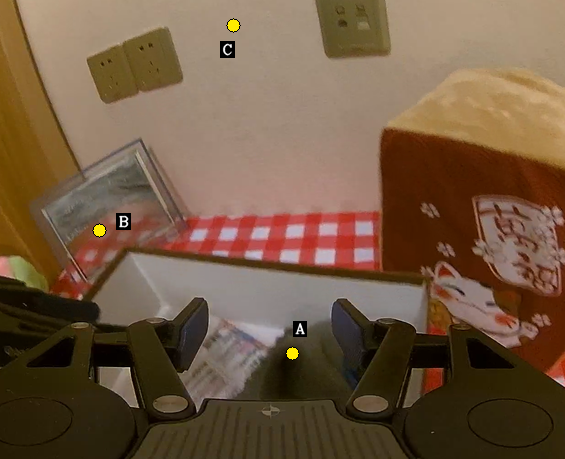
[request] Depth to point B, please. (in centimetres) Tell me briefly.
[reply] Looks like 49.0 centimetres.
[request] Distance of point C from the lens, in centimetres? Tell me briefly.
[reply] Looks like 38.9 centimetres.
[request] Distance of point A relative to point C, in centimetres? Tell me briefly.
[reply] Roughly 39.5 centimetres.
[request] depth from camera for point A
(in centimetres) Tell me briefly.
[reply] About 26.0 centimetres from the camera.
